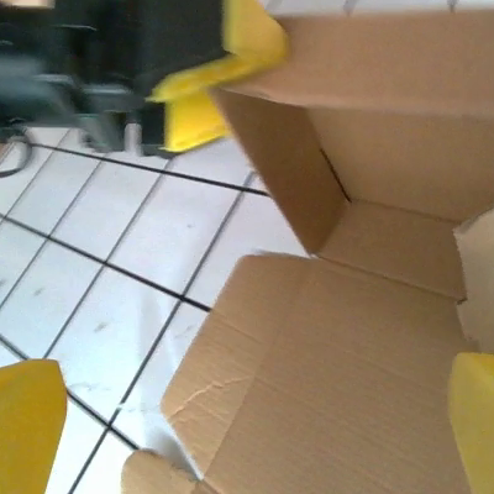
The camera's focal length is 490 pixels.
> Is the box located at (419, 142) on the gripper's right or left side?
For the box, it's right.
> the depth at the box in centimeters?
Around 24.4 centimeters.
